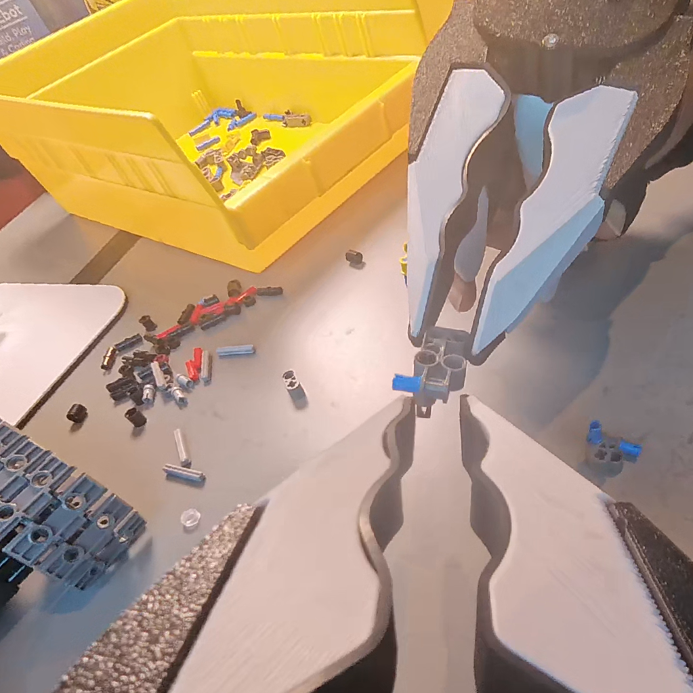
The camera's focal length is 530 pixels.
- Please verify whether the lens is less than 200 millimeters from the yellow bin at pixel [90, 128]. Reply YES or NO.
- NO
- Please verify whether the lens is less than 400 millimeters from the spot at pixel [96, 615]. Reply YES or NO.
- YES
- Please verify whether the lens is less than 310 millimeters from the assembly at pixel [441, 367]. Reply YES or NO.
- YES
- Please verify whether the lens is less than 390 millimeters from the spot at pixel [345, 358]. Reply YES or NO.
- YES
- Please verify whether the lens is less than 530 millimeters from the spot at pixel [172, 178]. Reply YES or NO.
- YES
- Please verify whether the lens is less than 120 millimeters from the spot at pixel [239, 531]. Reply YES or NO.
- YES
